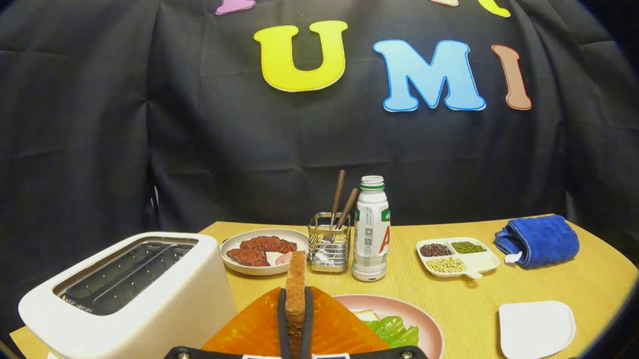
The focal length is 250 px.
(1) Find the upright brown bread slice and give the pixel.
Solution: [296, 282]
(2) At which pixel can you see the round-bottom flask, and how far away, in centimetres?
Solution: No round-bottom flask visible
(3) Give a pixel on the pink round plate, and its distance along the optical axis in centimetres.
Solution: [430, 334], 22 cm
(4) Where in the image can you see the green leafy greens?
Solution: [394, 330]
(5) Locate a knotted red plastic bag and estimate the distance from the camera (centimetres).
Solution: Not in this picture
